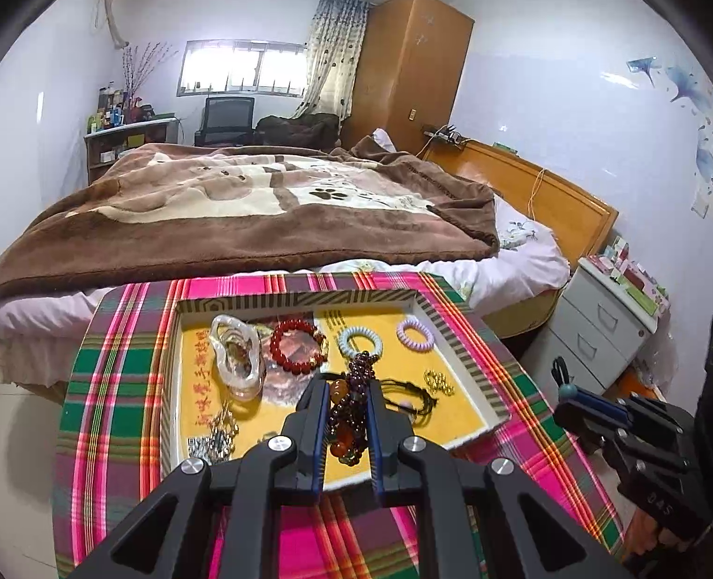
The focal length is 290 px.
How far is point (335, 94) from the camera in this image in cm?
214.8

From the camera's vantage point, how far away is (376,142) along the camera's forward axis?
177.4 cm

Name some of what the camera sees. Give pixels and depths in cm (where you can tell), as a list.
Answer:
- shallow tray (456,347): 34.1 cm
- clear bangle (237,355)
- brown blanket (258,211): 72.7 cm
- plaid-covered table (117,408): 19.0 cm
- white drawer cabinet (601,323)
- lilac coil ring (415,333)

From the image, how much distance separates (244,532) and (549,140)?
1872 millimetres

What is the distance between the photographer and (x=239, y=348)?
0.292m

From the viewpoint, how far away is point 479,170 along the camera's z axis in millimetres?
1634

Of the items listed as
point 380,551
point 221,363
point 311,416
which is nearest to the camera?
point 311,416

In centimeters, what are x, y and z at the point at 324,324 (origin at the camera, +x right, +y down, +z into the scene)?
(-4.0, 4.4, 35.8)

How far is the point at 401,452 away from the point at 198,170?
1.147m

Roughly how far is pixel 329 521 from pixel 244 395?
13.4 centimetres

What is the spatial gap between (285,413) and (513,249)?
3.431 ft

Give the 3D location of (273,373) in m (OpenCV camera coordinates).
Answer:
(-0.085, 0.085, 0.278)

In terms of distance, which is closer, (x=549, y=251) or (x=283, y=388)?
(x=283, y=388)

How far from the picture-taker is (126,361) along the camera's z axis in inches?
9.28

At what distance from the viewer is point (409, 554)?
152mm

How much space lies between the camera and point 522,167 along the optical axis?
135.1cm

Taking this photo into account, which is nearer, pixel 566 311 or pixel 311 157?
pixel 566 311

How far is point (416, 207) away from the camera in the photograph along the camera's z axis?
3.764 ft
